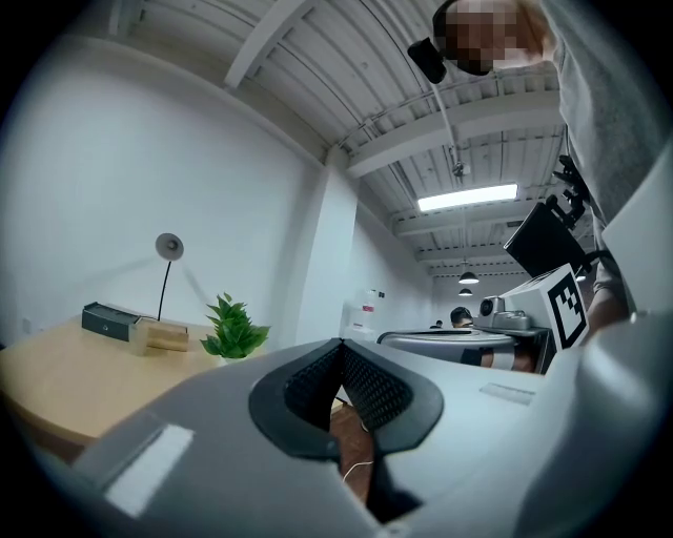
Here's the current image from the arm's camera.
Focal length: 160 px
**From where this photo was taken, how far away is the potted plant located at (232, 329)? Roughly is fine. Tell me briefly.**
About 419 millimeters from the camera.

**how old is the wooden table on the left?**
I can't tell the table's age from a photo.

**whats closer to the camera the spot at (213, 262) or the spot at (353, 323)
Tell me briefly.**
The spot at (213, 262), it seems.

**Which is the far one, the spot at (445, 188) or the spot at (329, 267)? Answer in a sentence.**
I think the spot at (445, 188).

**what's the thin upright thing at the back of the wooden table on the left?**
It's a desk lamp with a round head on a thin dark stem.

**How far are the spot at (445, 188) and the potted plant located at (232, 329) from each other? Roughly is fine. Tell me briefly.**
Roughly 2912 millimeters in a straight line.

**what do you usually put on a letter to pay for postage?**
A stamp

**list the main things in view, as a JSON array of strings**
["wooden table", "desk lamp", "green plant", "dark box", "gripper jaws", "black and white marker", "ceiling light", "pendant lamps", "person with blurred face"]

